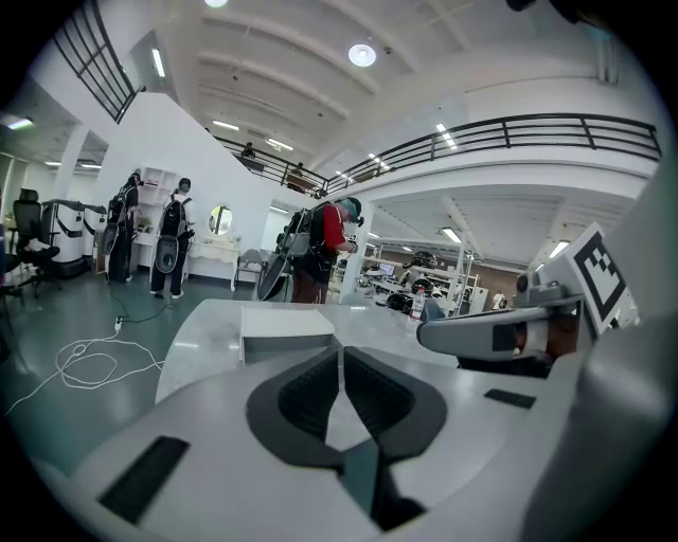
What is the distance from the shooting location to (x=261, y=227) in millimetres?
3039

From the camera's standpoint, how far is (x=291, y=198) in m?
4.202

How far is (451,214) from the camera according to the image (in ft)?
9.188

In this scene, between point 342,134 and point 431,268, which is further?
point 342,134

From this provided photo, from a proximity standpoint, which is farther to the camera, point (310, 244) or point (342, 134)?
point (342, 134)

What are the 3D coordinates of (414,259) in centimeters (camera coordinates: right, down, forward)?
(116.3, -16.7, 232.4)

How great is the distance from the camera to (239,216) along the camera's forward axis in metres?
2.747

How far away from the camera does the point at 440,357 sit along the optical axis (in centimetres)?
52.0

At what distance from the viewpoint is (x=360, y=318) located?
2.745 feet

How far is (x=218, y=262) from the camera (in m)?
2.639

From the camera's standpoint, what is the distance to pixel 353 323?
2.405ft

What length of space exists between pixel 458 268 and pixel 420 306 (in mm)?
1384

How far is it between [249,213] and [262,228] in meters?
0.394

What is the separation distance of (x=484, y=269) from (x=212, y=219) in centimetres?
811.5

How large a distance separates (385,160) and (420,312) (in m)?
3.735

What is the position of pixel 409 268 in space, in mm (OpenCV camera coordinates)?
(1091, -36, 2363)

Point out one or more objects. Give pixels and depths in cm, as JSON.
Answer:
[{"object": "box", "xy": [285, 338], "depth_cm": 36.3}]

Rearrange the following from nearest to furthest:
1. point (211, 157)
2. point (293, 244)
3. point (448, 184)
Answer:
point (293, 244) < point (448, 184) < point (211, 157)
